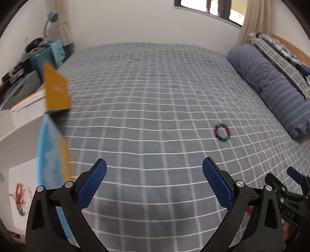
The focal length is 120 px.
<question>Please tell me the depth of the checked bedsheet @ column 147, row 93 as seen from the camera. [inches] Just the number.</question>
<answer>17.1</answer>
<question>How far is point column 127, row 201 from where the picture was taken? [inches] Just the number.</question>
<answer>7.6</answer>
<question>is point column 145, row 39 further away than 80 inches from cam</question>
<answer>no</answer>
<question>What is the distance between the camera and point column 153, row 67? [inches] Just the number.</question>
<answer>24.4</answer>
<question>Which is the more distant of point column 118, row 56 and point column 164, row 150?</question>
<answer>point column 118, row 56</answer>
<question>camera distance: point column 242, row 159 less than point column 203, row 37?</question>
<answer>yes</answer>
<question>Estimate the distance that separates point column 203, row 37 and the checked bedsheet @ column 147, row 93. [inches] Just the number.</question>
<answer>36.9</answer>
